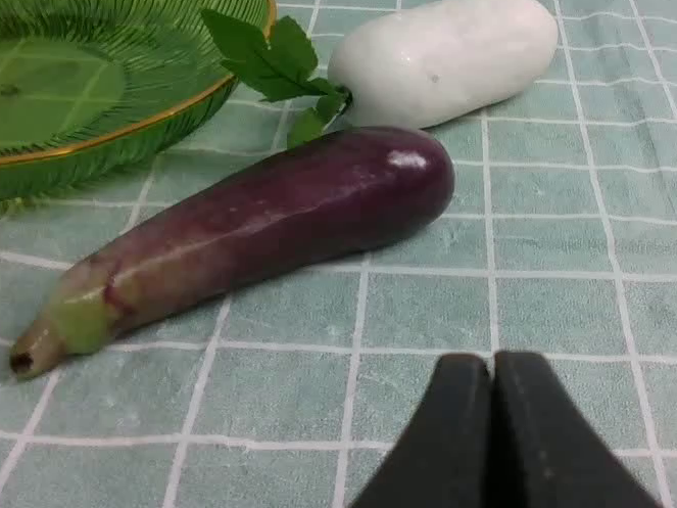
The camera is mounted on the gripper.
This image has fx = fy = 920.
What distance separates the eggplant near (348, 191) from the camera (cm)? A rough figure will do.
33
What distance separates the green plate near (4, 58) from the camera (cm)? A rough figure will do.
47
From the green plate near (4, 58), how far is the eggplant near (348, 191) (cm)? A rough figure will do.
24
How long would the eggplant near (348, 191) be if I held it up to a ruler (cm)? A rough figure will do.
15
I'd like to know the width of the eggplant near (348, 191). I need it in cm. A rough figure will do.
4
